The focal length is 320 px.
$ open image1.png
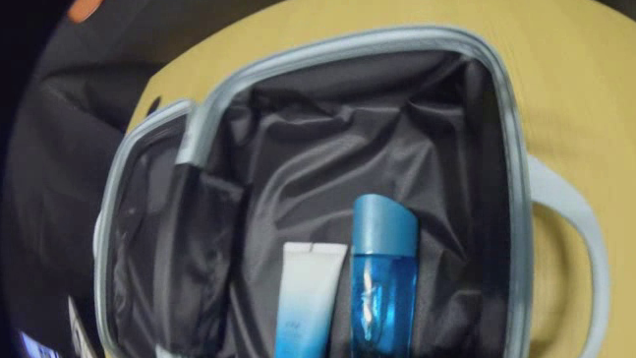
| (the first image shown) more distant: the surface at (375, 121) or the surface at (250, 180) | surface at (250, 180) |
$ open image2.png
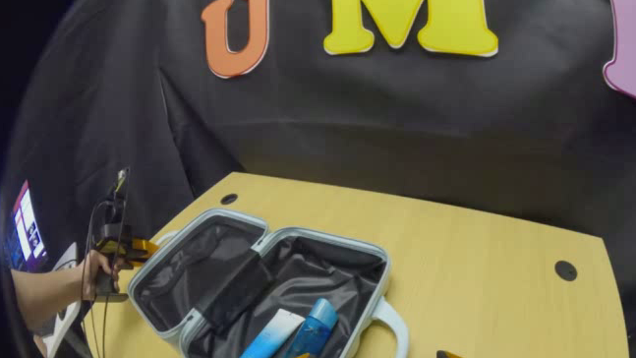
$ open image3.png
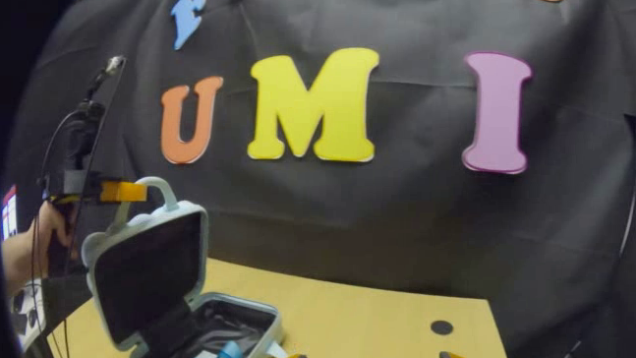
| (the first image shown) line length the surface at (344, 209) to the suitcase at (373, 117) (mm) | 83 |
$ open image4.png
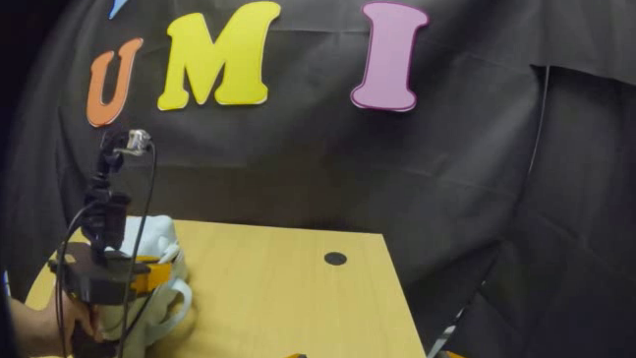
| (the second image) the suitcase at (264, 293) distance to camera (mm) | 473 |
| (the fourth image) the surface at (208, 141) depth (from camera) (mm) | 878 |
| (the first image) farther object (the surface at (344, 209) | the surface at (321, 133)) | surface at (321, 133) |
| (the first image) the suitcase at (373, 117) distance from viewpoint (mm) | 240 |
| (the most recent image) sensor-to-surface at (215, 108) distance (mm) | 853 |
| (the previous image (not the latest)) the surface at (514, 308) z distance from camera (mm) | 736 |
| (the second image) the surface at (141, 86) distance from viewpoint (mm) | 747 |
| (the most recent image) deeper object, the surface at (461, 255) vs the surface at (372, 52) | surface at (461, 255) |
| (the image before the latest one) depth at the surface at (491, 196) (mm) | 726 |
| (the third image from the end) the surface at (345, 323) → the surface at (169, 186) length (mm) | 742 |
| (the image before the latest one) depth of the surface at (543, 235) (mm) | 697 |
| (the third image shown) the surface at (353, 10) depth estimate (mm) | 792 |
